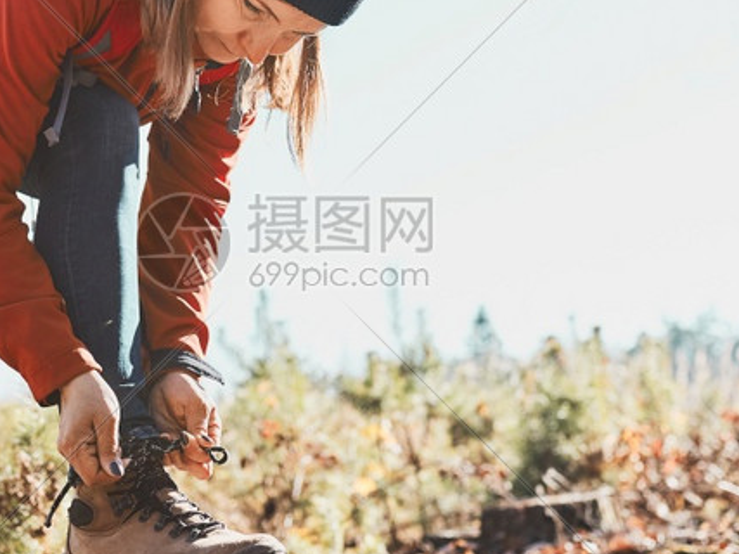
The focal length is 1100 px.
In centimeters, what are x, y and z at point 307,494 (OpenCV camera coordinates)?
(-24, 81, 412)

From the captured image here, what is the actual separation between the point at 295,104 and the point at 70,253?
26.8 inches

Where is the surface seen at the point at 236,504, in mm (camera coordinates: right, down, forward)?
(-516, 876, 4228)

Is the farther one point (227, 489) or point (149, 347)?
point (227, 489)

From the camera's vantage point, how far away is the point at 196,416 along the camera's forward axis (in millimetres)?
1940

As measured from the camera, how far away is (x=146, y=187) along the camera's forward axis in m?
2.23

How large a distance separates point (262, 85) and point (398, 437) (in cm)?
319

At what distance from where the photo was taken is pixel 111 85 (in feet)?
6.00

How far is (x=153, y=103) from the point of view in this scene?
199 cm

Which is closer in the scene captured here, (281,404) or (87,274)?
(87,274)

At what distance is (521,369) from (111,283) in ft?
15.7

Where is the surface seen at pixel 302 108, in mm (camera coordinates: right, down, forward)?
(-138, -343, 2219)

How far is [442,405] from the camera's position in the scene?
5.47m

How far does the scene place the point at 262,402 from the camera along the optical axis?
14.4 feet

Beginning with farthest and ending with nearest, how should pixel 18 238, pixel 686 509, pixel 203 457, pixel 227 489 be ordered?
pixel 686 509 → pixel 227 489 → pixel 203 457 → pixel 18 238

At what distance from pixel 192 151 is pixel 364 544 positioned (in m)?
2.10

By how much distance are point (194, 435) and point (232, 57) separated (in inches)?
26.6

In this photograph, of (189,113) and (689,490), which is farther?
(689,490)

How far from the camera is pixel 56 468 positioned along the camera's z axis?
2.89m

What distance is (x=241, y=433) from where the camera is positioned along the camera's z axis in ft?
14.2

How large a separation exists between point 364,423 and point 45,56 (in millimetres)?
3665

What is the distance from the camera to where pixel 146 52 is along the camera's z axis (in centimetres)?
187

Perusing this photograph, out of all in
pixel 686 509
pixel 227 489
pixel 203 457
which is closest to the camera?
pixel 203 457
